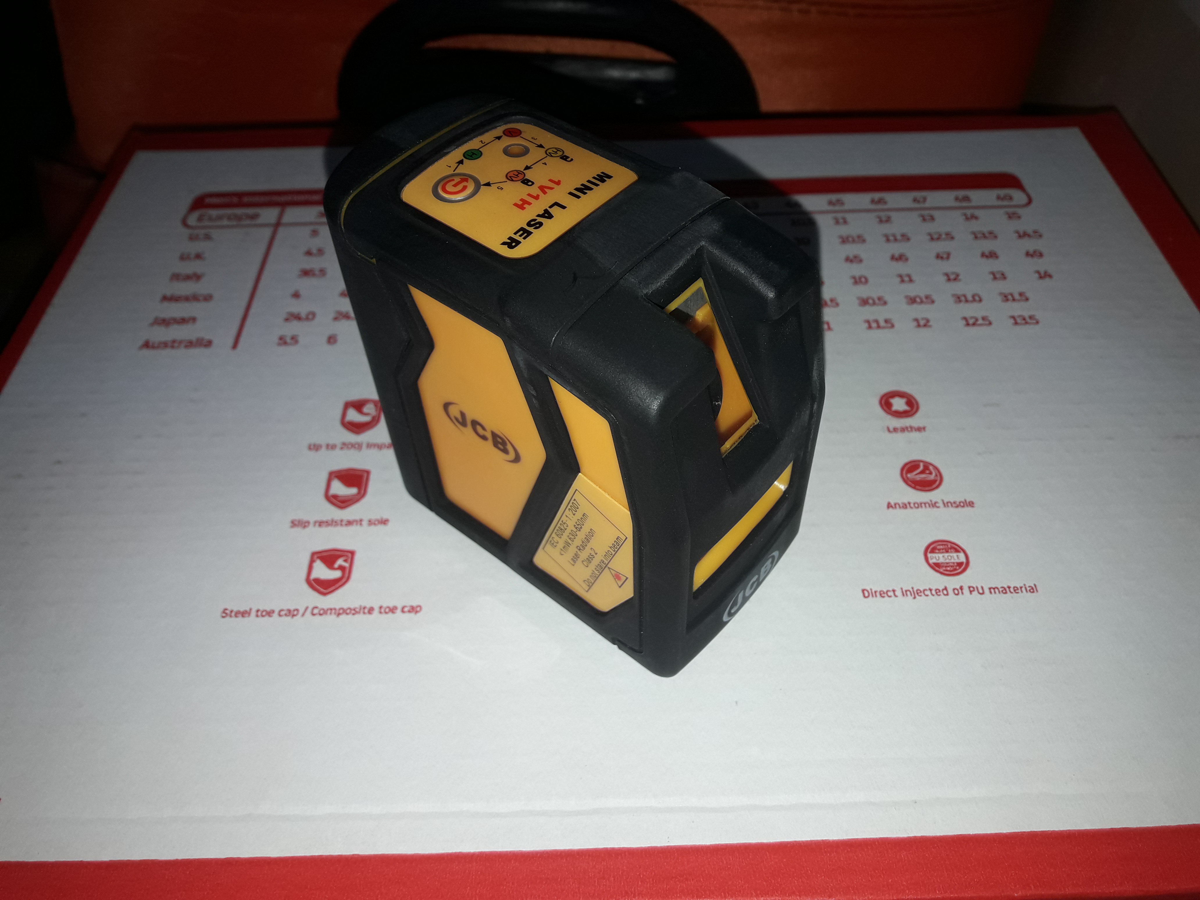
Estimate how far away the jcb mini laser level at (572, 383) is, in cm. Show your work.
Edge pixels: (332, 176), (801, 522)
Actual span ≈ 13.0 cm
Span in pixels = √((801 − 332)² + (522 − 176)²) = 583 px
Focal length ≈ 970 px
Distance = focal length × actual span / span in pixels = 970 × 13.0 / 583 = 21.6 cm
